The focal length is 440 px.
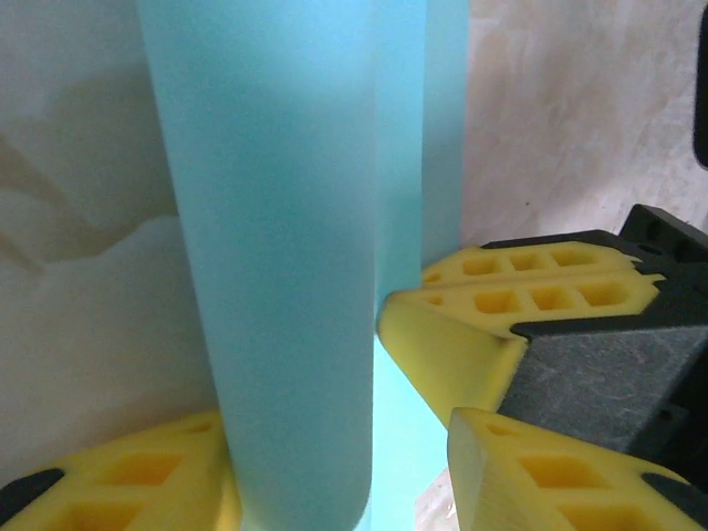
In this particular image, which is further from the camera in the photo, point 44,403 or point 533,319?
point 533,319

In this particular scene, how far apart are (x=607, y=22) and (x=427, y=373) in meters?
0.161

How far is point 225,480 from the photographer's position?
7.6 centimetres

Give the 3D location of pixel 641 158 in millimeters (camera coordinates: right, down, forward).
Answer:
(172, -65, 252)

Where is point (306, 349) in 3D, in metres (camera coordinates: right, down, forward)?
(-0.006, 0.013, 0.069)

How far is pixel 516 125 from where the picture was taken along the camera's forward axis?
14.6cm

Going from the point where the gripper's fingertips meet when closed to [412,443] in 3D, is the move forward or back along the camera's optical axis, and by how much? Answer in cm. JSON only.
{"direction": "forward", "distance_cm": 5.4}

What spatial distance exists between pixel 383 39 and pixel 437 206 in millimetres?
51

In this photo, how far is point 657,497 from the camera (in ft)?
0.191

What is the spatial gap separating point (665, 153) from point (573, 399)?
0.885 feet

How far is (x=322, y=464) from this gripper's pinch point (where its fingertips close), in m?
0.015

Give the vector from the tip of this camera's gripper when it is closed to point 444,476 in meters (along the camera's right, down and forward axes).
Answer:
(0.042, 0.057, 0.097)

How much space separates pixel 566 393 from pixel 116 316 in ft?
0.301

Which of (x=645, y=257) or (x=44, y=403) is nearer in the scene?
(x=44, y=403)

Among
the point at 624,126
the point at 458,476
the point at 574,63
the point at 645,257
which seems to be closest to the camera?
the point at 458,476

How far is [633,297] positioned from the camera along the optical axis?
0.095 m

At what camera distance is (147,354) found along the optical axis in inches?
3.20

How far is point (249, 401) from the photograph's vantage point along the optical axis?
0.234ft

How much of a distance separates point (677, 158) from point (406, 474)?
1.012 ft

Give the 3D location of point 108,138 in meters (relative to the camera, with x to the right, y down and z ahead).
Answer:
(-0.037, -0.020, 0.066)

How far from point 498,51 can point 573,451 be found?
0.110 m

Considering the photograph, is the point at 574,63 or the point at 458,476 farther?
the point at 574,63

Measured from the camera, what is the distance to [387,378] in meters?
0.125

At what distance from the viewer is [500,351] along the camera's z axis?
91 millimetres

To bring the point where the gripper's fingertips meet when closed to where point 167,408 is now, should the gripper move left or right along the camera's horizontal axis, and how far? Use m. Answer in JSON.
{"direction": "left", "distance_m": 0.037}

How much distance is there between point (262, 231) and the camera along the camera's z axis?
5.9cm

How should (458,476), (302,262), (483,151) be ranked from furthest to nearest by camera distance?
1. (483,151)
2. (458,476)
3. (302,262)
